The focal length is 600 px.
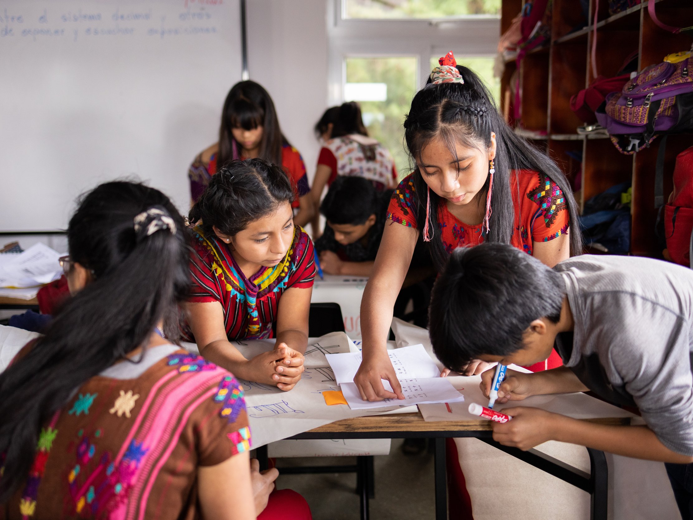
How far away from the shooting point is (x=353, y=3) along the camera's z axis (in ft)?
13.4

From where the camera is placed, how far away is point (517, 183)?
1404 millimetres

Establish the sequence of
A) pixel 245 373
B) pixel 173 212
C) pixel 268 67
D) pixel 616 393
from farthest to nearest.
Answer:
pixel 268 67 > pixel 245 373 > pixel 616 393 > pixel 173 212

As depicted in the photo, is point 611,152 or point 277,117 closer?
point 611,152

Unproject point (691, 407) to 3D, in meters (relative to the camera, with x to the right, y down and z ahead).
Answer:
(0.51, 0.22, 0.88)

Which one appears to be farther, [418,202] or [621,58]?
[621,58]

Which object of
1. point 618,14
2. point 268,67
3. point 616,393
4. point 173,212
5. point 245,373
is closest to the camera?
point 173,212

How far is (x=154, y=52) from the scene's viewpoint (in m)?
3.53

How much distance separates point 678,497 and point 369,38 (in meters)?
3.58

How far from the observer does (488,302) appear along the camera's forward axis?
905 millimetres

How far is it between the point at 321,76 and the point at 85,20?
54.8 inches

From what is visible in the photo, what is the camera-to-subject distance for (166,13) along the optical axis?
349 cm

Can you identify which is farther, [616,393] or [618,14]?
[618,14]

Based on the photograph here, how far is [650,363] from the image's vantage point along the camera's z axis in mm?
868

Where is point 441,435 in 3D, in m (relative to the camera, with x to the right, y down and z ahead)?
(0.17, 0.32, 1.09)

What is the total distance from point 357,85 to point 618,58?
6.91ft

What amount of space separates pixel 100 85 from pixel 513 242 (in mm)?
2991

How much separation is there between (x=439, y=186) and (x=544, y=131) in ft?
6.26

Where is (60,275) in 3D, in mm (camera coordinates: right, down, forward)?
(-1136, 62, 2395)

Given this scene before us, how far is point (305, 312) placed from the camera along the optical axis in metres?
1.55

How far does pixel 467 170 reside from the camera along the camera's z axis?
130 centimetres

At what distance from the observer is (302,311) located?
5.05 feet

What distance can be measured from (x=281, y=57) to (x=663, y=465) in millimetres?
3191
